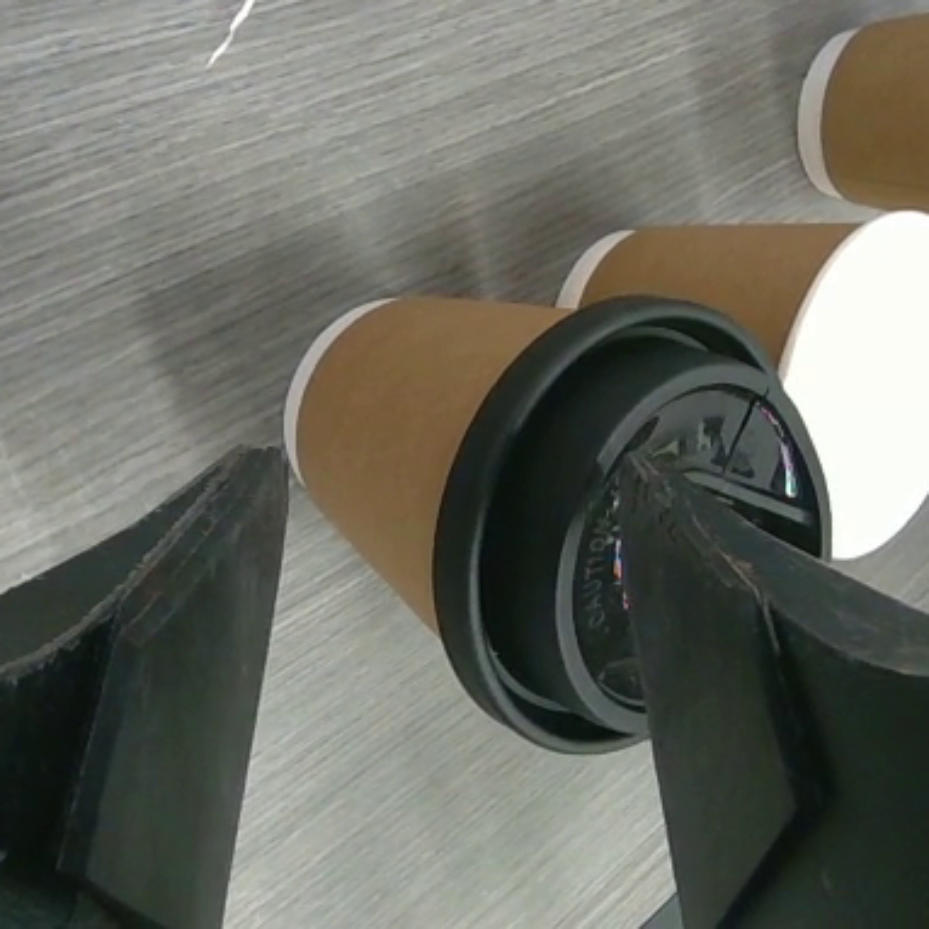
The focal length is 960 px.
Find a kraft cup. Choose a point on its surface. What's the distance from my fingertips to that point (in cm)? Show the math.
Where the fingertips would meet: pixel (448, 469), depth ≈ 14.9 cm
Kraft cup: pixel (454, 425), depth ≈ 17.2 cm
Ahead = object depth - fingertip depth = 17.2 - 14.9 = 2.3 cm
Right of the fingertips ≈ 0.1 cm
Down from the fingertips ≈ -0.5 cm
Distance = sqrt(ahead^2 + right^2 + down^2) = sqrt(2.3^2 + 0.1^2 + (-0.5)^2) = 2.4 cm
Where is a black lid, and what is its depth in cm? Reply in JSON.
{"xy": [658, 377], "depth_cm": 16.3}
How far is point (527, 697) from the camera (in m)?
0.171
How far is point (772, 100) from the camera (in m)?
0.329
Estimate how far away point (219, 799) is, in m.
0.110
